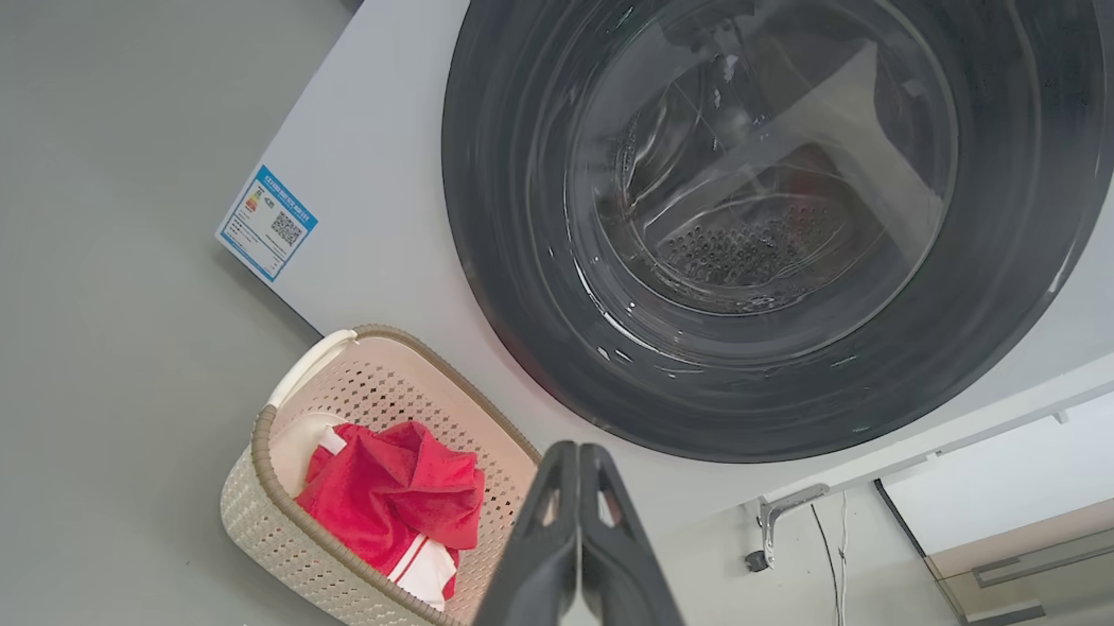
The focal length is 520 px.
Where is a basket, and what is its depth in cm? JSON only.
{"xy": [368, 380], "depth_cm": 49.1}
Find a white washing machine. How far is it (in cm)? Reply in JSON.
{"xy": [783, 235], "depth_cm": 43.4}
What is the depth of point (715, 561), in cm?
106.7
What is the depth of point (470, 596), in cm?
49.3
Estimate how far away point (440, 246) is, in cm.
45.0
